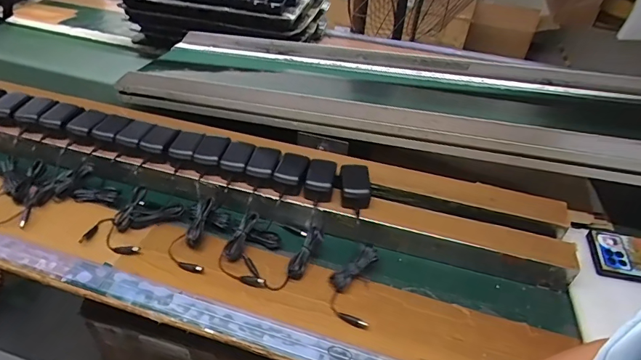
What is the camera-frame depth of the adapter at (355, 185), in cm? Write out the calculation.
Edges: (353, 164), (357, 210)
Physical size parallel to the image plane ≈ 7.1 cm
Size in the image = √((357 − 353)² + (210 − 164)²) = 46 px
Focal length ≈ 410 px
Depth = focal length × physical size / size in the image = 410 × 7.1 / 46 = 63.3 cm
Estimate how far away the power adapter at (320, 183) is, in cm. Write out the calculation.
Edges: (323, 159), (316, 202)
Physical size parallel to the image plane ≈ 6.7 cm
Size in the image = √((323 − 316)² + (202 − 159)²) = 44 px
Depth = focal length × physical size / size in the image = 410 × 6.7 / 44 = 62.4 cm
